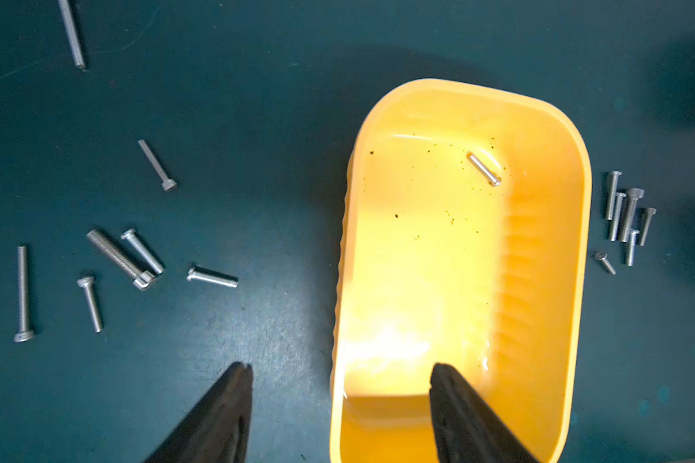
Operator: How far to the side of the end effector does the screw @ (142, 276) lie?
Robot: 5.2 in left.
Operator: If the end effector travels 6.3 in straight along where it's pointed, does it stop short of the screw @ (142, 276)? True or false?
Robot: False.
